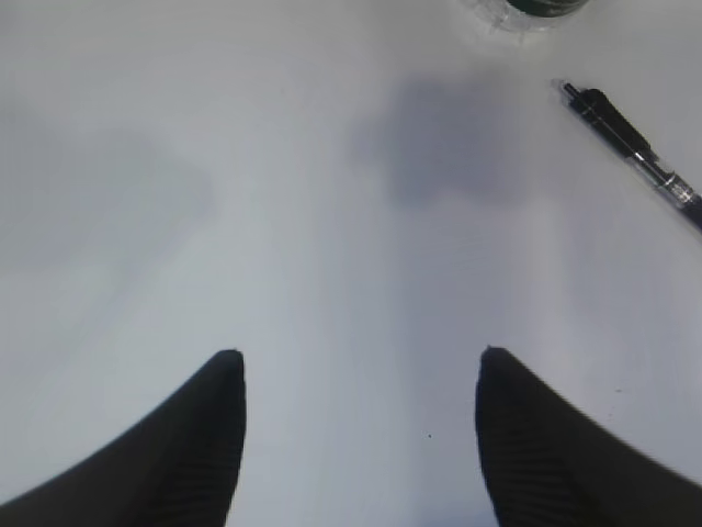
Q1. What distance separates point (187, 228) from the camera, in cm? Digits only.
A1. 27.7

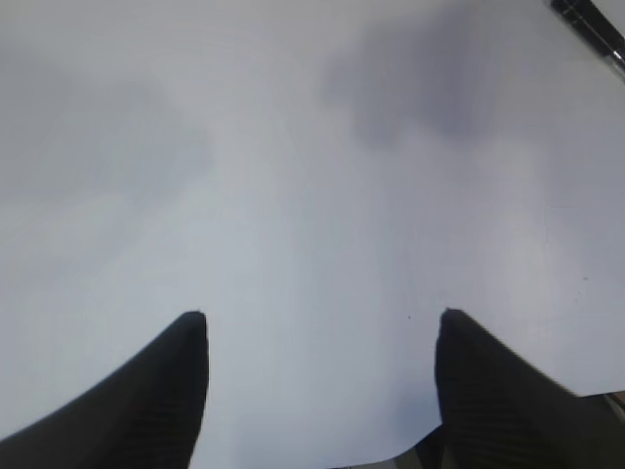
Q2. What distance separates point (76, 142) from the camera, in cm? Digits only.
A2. 26.6

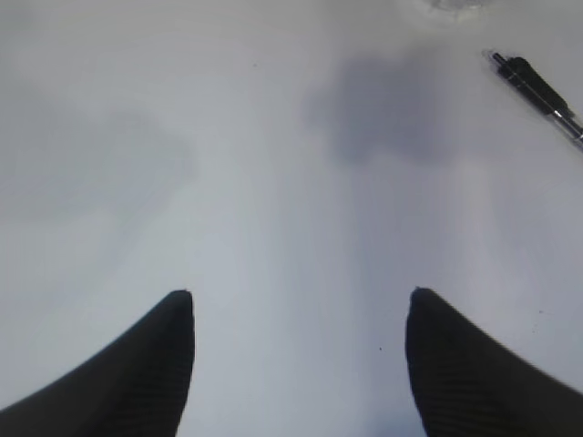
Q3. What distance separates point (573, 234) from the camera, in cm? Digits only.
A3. 29.4

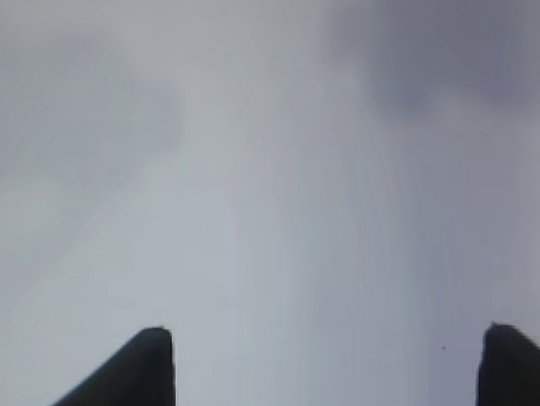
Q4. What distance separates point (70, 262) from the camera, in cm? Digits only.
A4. 28.3

